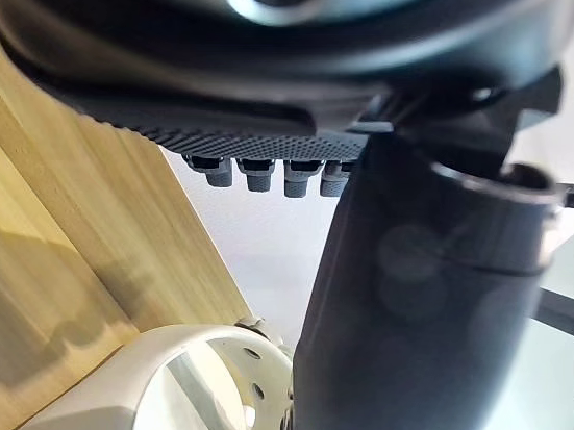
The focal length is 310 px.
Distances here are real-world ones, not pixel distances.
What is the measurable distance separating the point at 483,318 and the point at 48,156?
0.185 meters

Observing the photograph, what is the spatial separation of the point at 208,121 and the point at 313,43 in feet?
0.089

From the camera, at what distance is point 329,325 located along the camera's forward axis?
64mm

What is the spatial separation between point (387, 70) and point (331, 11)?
0.011 meters

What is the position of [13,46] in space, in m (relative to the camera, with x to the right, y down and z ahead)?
(-0.044, -0.027, 0.050)

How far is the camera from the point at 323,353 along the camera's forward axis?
66 millimetres

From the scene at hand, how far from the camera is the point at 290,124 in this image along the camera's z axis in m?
0.061

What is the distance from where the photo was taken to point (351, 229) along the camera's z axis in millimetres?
59

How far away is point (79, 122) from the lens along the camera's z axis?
0.156 metres

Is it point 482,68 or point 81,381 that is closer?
point 482,68

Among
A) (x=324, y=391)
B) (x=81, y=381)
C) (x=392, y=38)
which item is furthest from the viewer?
(x=81, y=381)

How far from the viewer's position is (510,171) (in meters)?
0.051

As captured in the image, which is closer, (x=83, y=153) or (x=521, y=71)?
(x=521, y=71)

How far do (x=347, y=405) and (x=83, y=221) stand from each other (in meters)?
0.159

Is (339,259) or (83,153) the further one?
(83,153)

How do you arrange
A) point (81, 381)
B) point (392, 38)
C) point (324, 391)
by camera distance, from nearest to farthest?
point (392, 38) → point (324, 391) → point (81, 381)

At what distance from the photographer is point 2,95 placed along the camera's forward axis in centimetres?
13.9

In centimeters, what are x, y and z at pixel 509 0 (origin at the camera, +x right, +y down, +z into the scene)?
(2.6, -2.5, 3.7)

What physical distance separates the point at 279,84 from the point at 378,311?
0.140ft

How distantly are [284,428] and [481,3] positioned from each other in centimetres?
13.7

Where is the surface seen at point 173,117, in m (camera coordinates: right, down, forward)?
(-0.022, -0.019, 0.061)

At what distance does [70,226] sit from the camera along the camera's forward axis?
0.160 metres

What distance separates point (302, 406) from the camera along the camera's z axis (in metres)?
0.075
